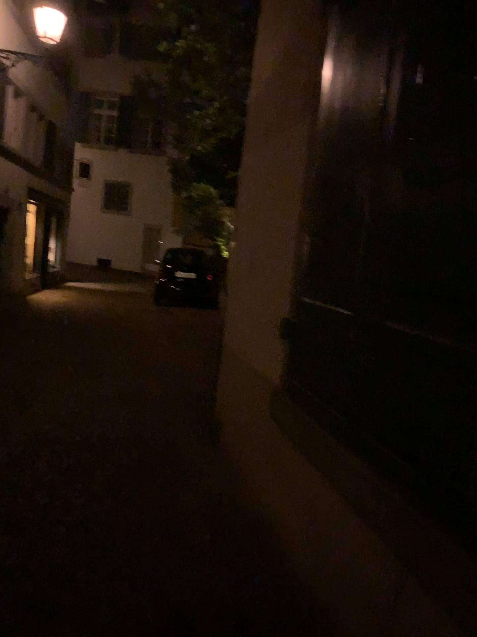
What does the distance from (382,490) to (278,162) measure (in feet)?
6.41

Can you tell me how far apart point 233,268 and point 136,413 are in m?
2.05

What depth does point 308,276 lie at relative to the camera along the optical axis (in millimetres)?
2465

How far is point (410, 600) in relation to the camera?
1.46 m

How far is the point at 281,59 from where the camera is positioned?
2943 mm

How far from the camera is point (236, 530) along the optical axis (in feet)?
9.57

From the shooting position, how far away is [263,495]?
9.00 ft

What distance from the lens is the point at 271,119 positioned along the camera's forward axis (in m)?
3.07

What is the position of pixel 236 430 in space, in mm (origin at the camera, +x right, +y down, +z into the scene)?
(-10, 730, 3246)

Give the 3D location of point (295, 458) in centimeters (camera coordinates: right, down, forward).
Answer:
(26, 65, 233)

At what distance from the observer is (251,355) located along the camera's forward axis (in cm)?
306

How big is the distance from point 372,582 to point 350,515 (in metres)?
0.25

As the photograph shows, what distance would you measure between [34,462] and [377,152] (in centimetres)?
298

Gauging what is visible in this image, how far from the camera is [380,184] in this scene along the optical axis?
1817mm

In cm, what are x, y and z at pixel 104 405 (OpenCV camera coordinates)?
(-124, 87, 491)

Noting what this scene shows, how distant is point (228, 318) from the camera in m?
3.42

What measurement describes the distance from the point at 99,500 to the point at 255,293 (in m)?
1.54
